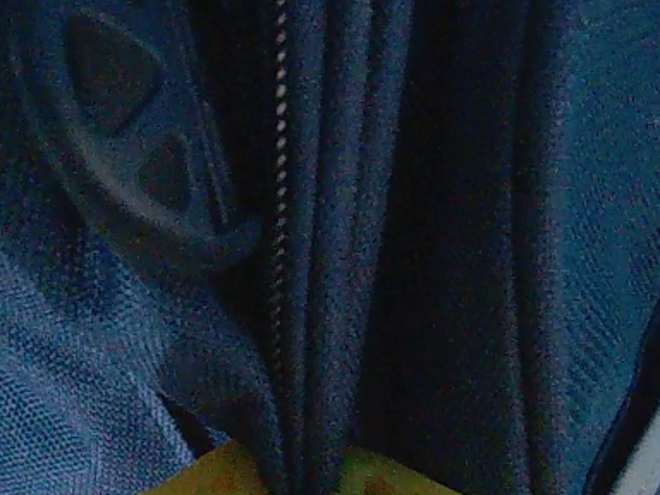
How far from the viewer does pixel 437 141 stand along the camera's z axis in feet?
0.31

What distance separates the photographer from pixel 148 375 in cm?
7.8

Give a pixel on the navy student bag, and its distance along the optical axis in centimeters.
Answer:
(521,177), 8.9 centimeters

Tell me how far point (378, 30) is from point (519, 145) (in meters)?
0.03

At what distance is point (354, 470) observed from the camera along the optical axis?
8.4cm

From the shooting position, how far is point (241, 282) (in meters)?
0.07

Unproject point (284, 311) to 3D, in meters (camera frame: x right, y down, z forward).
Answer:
(-0.005, 0.007, 0.073)

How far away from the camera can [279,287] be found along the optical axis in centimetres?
7.3

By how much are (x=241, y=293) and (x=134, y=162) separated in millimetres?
18

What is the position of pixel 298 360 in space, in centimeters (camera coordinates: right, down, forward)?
(-0.4, 1.3, 7.5)

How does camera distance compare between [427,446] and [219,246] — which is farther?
[427,446]

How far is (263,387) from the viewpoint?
0.247ft

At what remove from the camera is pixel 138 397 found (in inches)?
3.40

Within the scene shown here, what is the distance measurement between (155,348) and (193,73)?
31 mm

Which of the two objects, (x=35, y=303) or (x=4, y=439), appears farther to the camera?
(x=4, y=439)

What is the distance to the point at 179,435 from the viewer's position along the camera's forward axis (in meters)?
0.09
